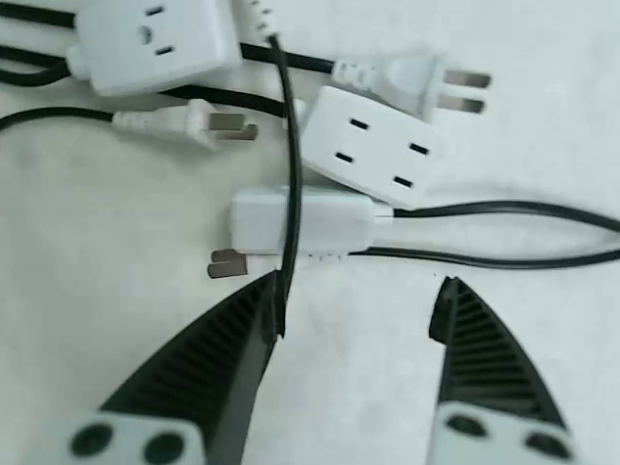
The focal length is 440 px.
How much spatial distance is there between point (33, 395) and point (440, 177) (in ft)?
0.703

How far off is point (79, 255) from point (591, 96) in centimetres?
21.2

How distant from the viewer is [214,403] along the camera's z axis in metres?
0.084

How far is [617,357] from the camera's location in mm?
186

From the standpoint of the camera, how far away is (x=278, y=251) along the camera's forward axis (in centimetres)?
15.8

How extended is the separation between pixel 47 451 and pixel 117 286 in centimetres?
13.6

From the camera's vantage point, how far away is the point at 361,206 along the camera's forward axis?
0.152m

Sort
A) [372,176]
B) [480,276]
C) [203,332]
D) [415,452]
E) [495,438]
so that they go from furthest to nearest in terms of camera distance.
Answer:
1. [415,452]
2. [480,276]
3. [372,176]
4. [203,332]
5. [495,438]

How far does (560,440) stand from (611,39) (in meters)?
0.145

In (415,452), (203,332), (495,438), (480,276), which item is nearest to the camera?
(495,438)

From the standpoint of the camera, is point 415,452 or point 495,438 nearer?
point 495,438

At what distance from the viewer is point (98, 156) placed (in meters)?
0.180

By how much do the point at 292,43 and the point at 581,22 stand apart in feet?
0.331

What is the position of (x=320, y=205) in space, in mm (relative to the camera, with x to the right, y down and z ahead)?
(4, -9, 151)

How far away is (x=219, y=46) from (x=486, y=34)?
0.093 metres

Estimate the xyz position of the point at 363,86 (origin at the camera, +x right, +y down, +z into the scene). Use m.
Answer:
(0.019, -0.053, 0.161)

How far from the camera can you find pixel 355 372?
0.198 m

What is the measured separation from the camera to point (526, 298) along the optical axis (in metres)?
0.182

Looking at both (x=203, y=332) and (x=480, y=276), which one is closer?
(x=203, y=332)

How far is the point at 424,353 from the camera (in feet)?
0.632

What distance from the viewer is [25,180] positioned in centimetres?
18.6

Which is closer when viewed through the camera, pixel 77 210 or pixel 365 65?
pixel 365 65

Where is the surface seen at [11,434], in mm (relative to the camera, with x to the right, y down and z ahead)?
(-151, 102, 223)
